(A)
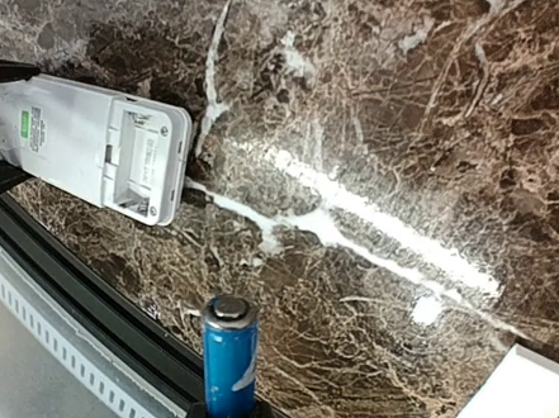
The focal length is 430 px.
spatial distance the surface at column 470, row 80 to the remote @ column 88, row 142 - 167 mm
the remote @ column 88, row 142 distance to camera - 190 mm
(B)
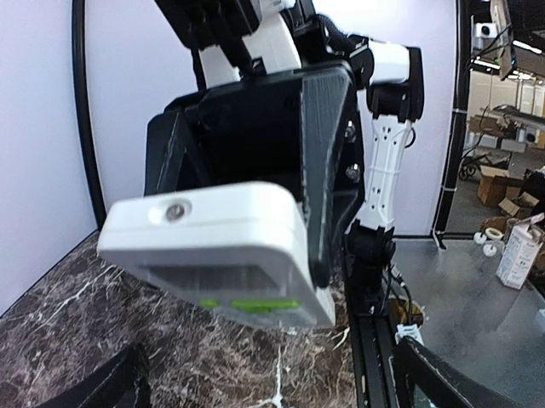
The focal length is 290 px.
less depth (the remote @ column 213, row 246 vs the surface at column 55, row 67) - the remote @ column 213, row 246
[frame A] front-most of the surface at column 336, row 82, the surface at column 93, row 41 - the surface at column 336, row 82
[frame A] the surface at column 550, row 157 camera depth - 132 mm
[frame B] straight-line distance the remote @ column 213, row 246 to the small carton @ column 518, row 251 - 707 mm
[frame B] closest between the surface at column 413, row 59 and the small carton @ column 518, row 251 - the surface at column 413, row 59
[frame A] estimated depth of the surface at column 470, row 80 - 137 mm
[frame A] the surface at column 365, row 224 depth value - 171 mm
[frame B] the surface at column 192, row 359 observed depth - 407 mm
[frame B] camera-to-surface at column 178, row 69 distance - 667 mm
